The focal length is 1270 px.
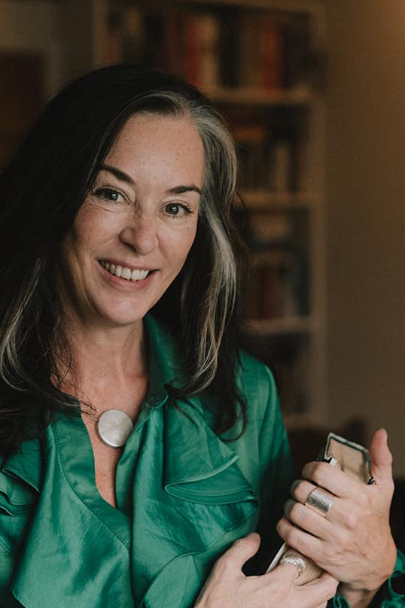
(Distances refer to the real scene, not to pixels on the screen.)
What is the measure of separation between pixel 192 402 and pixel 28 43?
4.14 metres

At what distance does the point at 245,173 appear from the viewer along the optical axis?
584cm

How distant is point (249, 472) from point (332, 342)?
4.57 m

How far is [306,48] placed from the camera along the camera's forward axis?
6.01m

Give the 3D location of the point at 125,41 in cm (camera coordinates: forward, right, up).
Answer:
(540, -33, 111)

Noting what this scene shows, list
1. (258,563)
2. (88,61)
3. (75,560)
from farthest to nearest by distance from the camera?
(88,61) → (258,563) → (75,560)

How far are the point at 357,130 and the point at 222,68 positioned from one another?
70cm

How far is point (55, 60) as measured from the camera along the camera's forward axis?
549 cm

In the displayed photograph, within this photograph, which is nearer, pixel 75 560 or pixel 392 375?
pixel 75 560

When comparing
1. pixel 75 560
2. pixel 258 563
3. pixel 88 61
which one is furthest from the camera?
pixel 88 61

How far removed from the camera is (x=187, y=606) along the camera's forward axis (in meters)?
1.40

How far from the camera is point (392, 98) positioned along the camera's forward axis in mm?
5736

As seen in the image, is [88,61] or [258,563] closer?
[258,563]

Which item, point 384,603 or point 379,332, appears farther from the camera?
point 379,332

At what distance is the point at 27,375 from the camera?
142 cm

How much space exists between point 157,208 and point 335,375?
15.5ft

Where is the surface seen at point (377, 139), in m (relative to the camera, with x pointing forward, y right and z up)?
(5.82, 0.80, 0.75)

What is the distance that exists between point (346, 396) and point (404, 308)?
57 cm

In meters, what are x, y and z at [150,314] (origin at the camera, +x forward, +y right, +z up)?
(1.66, -0.07, -0.01)

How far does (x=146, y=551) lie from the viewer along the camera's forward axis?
1.40 metres

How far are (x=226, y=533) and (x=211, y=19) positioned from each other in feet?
14.5

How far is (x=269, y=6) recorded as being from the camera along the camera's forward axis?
5823 mm

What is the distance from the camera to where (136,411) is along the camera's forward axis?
154cm
